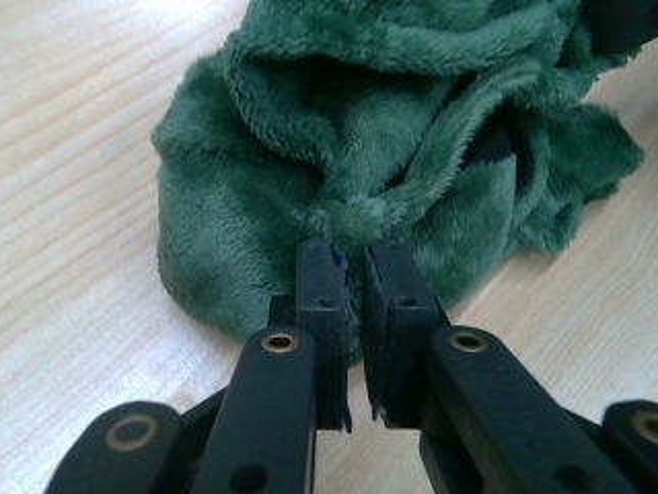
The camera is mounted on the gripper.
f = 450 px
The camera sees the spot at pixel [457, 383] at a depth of 0.062 m.
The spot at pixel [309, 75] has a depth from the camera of 0.099 m.
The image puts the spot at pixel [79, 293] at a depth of 0.143 m.
